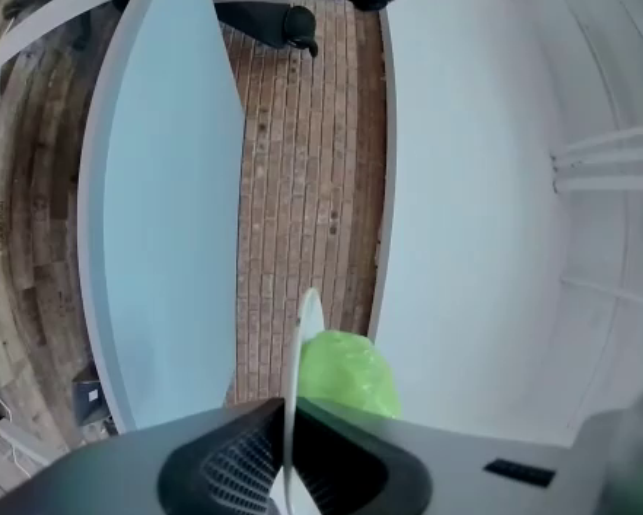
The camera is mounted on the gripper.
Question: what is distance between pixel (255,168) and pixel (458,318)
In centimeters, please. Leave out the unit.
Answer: 123.4

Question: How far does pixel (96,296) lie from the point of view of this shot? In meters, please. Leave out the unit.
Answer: 0.160

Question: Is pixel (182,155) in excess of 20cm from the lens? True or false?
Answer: true

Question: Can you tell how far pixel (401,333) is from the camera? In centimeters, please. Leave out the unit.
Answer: 100.0

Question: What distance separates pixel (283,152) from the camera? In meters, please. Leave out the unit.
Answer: 0.959

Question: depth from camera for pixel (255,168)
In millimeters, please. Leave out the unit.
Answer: 937

